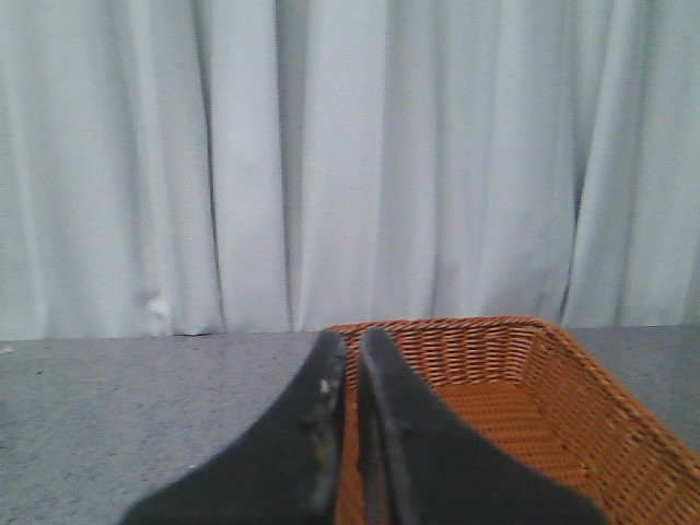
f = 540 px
### Report the depth value at point (x=465, y=476).
2.4 in

### Report the depth value at point (x=247, y=421).
19.8 in

### Report the depth value at point (x=604, y=403).
16.7 in

### Report the depth value at point (x=125, y=58).
23.2 in

### Report the depth value at point (x=352, y=329).
20.5 in

### Report the depth value at point (x=423, y=37).
23.9 in

